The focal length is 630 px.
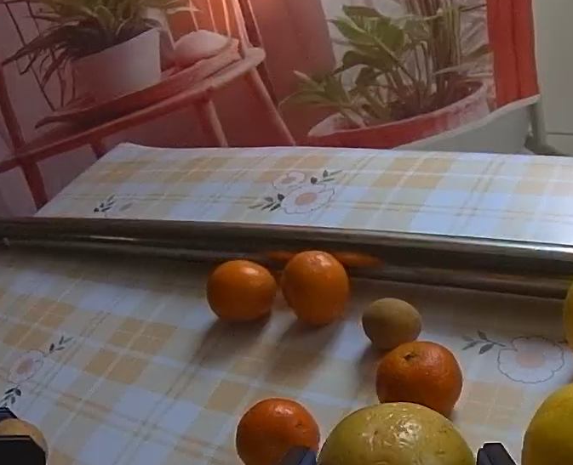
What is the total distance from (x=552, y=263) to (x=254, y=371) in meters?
0.163

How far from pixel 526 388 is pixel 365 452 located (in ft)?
0.561

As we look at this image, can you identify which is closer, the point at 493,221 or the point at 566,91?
the point at 493,221

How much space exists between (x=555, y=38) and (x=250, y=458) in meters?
1.244

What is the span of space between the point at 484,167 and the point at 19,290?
0.381 metres

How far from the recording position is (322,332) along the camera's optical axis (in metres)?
0.341

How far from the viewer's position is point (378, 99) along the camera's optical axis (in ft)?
3.566

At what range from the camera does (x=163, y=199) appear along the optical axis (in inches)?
21.59

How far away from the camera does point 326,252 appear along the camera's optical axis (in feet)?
1.189

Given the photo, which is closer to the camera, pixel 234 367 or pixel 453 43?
pixel 234 367

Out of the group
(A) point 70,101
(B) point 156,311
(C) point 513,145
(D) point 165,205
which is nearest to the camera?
(B) point 156,311

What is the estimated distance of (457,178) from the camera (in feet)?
1.411

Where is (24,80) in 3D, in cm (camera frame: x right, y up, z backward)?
(-41.7, 24.5, -92.4)

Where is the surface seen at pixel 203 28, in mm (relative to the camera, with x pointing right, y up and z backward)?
(-138, 320, -960)

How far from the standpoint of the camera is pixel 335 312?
33.5 cm

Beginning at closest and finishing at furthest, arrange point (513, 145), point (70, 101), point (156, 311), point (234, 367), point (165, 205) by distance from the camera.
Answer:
point (234, 367), point (156, 311), point (165, 205), point (70, 101), point (513, 145)

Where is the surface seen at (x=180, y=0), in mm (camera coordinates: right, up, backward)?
(-171, 358, -930)

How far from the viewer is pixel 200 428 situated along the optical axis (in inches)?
12.21

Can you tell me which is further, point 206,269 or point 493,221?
point 206,269

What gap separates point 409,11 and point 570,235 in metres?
0.782

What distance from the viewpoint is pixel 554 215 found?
362 millimetres

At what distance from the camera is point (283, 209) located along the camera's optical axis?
0.464 m
